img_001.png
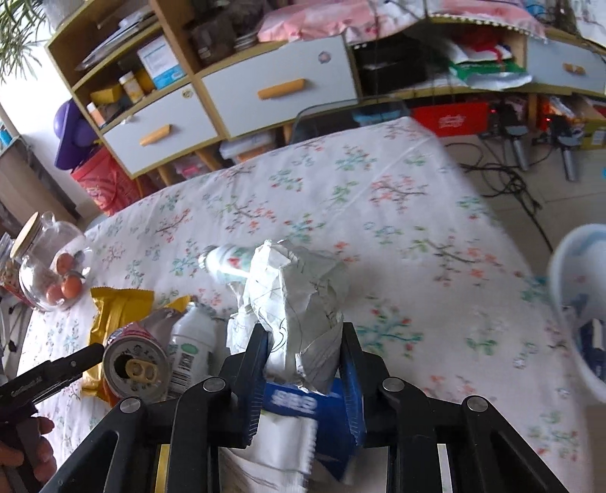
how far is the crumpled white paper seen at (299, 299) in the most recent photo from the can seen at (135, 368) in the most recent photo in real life Close to 123 mm.
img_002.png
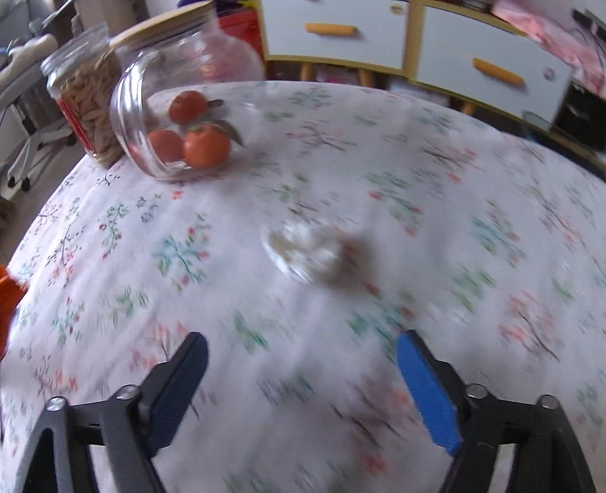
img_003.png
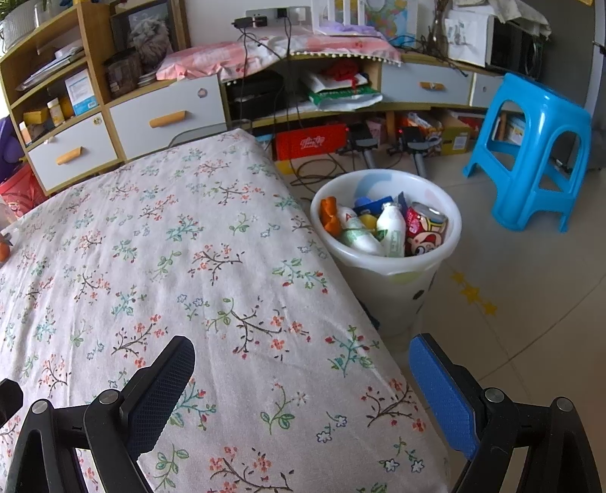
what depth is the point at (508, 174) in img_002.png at Depth: 173 mm.
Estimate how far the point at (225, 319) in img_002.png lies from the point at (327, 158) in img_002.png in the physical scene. Roughly 130 mm in a straight line.
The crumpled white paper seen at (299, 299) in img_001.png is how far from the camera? Maybe 99 mm.
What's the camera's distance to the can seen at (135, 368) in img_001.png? The camera is 131 mm from the can seen at (135, 368) in img_001.png.
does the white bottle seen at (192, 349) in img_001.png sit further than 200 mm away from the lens nope
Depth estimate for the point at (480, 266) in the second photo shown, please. Looks like 131 mm.
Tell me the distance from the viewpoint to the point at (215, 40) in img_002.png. I'd say 125 mm.
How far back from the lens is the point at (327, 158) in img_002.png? Depth: 180 mm.
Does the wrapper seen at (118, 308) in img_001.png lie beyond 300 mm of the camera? nope
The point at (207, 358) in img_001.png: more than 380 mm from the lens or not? nope
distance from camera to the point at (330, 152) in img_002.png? Around 183 mm.
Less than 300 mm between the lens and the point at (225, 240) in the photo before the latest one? yep
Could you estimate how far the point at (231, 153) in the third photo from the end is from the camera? Roughly 775 mm.
